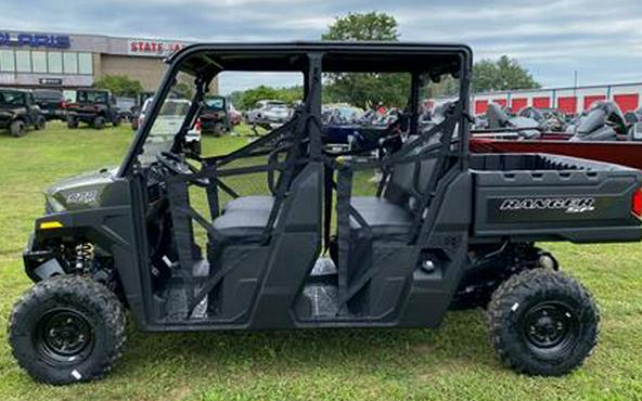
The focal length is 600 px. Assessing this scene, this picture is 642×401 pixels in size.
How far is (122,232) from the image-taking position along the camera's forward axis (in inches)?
125

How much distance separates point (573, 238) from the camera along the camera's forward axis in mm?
3323

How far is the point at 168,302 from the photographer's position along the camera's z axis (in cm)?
342

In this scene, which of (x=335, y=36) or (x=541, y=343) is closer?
(x=541, y=343)

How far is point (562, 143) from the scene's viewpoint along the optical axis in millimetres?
8312

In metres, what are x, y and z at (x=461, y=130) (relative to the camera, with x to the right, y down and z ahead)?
(0.75, -0.37, 3.20)

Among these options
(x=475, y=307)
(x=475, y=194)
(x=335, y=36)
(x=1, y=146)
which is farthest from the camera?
(x=335, y=36)

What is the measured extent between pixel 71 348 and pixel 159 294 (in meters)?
0.55

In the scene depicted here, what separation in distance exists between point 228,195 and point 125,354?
1175 mm

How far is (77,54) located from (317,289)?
6990 centimetres

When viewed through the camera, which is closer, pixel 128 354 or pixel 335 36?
pixel 128 354

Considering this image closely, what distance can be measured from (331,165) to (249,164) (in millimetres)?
690

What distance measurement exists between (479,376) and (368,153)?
5.17 feet

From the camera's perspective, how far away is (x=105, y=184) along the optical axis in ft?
10.3

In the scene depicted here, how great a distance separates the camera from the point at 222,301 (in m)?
3.28

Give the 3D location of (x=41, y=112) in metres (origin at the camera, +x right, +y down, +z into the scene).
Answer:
(-11.68, -3.70, 25.01)

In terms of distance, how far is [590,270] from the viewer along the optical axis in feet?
17.9

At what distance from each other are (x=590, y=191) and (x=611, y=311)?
5.13 ft

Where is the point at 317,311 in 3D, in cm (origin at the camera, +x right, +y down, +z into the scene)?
(-2, 63, 339)

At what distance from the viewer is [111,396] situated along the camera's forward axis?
316cm

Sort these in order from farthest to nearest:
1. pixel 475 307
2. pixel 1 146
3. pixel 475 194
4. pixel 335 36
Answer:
pixel 335 36 > pixel 1 146 > pixel 475 307 > pixel 475 194

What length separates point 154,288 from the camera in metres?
3.42

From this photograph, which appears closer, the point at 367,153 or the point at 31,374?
the point at 31,374
